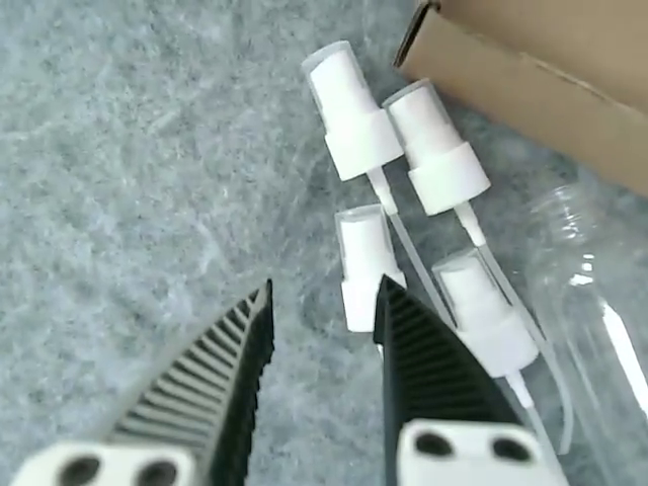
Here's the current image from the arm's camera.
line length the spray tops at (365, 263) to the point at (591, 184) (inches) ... 3.3
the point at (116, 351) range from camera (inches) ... 6.6
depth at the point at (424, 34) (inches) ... 5.6
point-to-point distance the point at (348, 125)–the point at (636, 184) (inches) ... 3.8
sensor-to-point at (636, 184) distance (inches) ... 5.9
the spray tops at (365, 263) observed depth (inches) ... 5.9
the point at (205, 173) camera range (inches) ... 6.4
